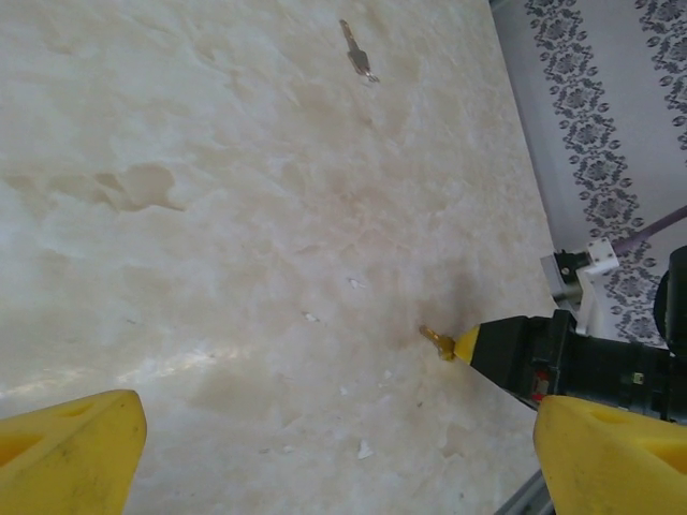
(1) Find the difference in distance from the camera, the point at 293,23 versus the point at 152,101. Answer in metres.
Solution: Around 0.099 metres.
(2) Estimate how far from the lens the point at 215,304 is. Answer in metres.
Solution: Around 0.236 metres.
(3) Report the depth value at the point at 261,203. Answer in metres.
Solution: Around 0.274 metres.
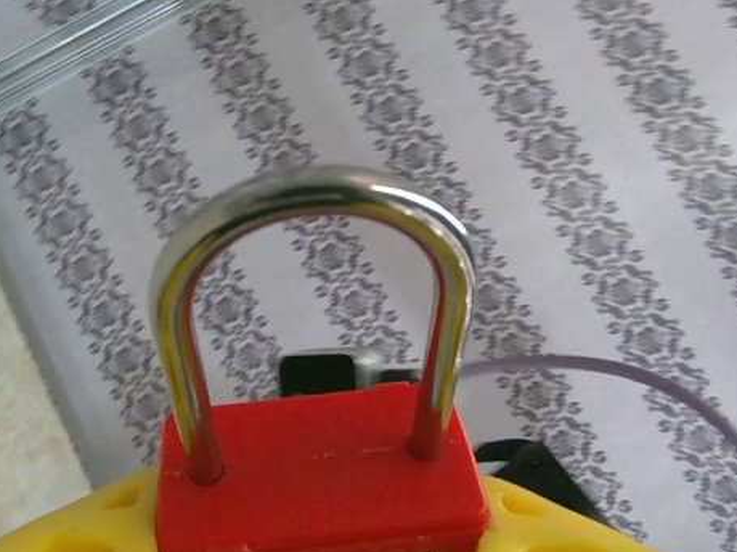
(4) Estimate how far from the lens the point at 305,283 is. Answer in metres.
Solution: Around 0.716 metres.
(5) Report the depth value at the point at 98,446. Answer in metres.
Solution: Around 0.697 metres.
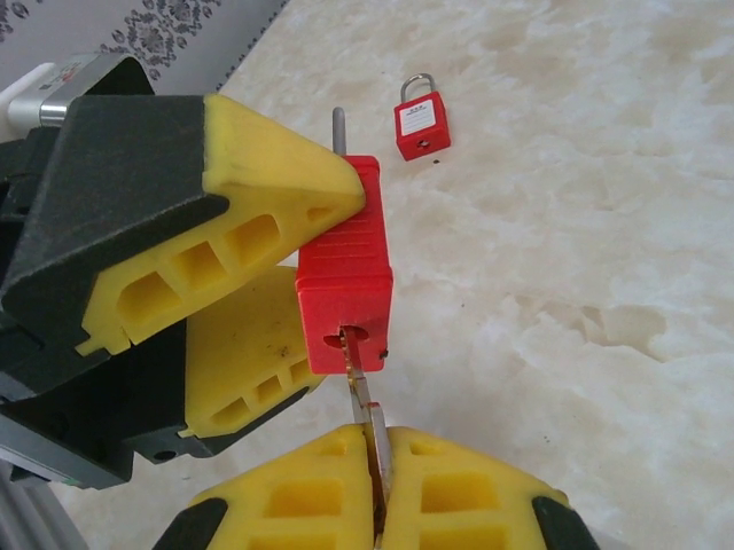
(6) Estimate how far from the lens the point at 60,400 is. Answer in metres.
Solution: Around 0.100 metres.
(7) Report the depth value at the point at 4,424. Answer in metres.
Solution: Around 0.086 metres.
